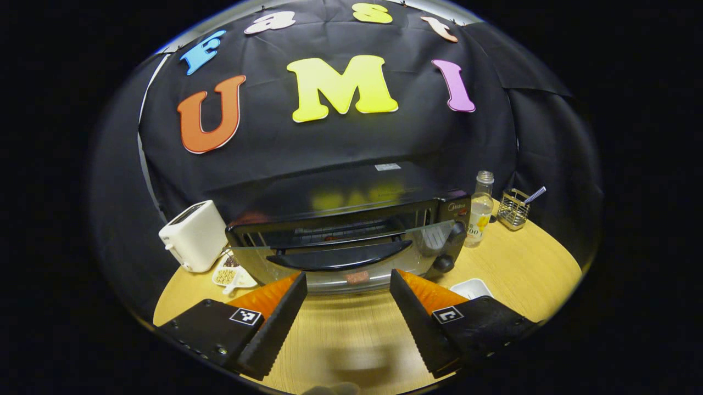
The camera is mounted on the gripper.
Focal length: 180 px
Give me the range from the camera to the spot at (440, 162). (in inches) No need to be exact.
20 inches.
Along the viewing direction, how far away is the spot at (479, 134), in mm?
491 millimetres.
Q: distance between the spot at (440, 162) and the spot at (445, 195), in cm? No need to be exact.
41 centimetres.
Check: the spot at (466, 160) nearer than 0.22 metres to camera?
No.
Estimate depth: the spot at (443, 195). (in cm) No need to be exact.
18 centimetres.
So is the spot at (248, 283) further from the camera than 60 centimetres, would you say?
No.
